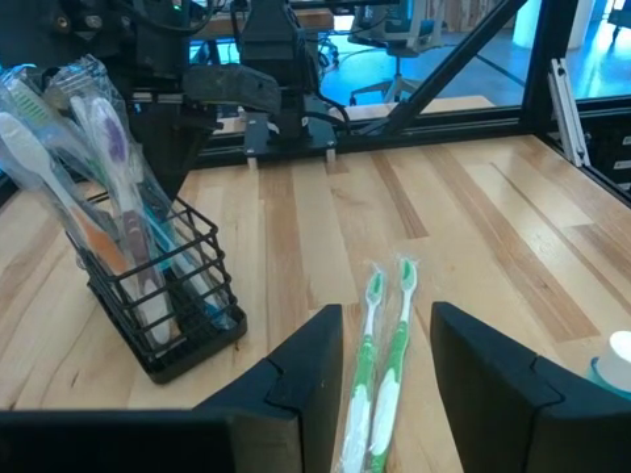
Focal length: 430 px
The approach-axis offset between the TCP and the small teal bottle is 0.073 m.
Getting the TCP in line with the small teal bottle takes 0.119 m to the right and 0.071 m down.
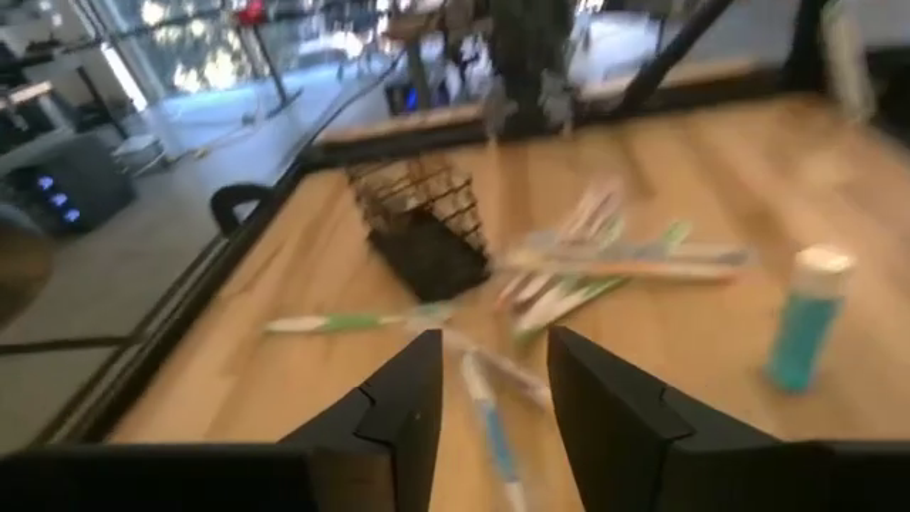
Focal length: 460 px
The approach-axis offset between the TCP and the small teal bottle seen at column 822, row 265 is 0.130 m.
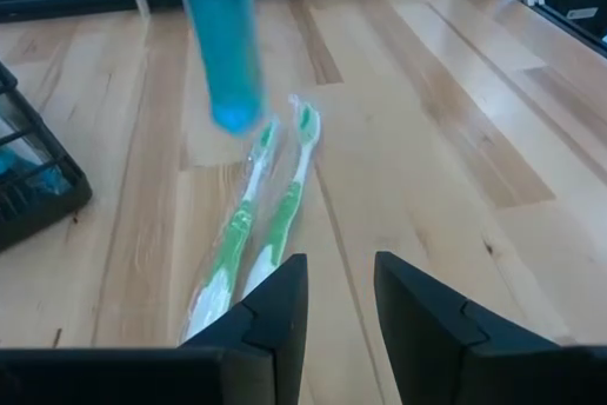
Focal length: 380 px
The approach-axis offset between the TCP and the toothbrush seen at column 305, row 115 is 0.160 m.
